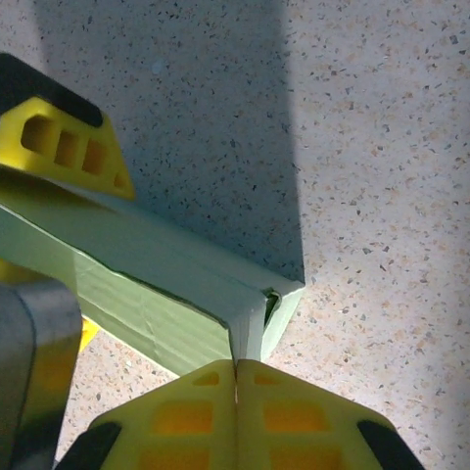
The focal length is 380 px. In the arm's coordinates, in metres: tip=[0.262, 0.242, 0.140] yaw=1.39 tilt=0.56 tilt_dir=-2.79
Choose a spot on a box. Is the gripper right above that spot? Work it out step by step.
Box: pixel (142, 283)
Going straight down, the gripper lands at: (304, 305)
Offset right in the image ≈ -0.029 m
Offset up in the image ≈ 0.023 m
Image right, in the arm's axes = (cos(yaw), sin(yaw)) = (cos(1.39), sin(1.39)) = (0.180, 0.984)
Image up, in the arm's axes = (-sin(yaw), cos(yaw)) = (-0.984, 0.180)
Move = offset right · image right + offset up · image up = -0.029 · (0.180, 0.984) + 0.023 · (-0.984, 0.180) = (-0.028, -0.024) m
New position = tip + move = (0.262, 0.242) + (-0.028, -0.024) = (0.234, 0.218) m
Distance to move = √((-0.028)² + (-0.024)²) = 0.037 m
Lined up (within 0.02 m)? 0.037 ≥ 0.02, so no
